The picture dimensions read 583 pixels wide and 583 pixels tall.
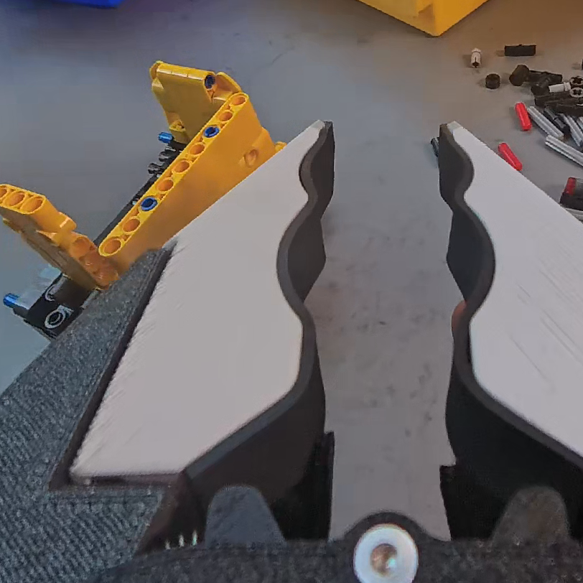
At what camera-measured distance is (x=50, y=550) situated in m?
0.066

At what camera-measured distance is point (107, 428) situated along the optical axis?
0.247 feet

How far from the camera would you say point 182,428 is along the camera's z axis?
0.242 feet

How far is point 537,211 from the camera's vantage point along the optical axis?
9.5 cm

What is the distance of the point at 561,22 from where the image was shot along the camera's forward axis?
272mm

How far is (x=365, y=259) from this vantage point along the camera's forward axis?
0.235 m
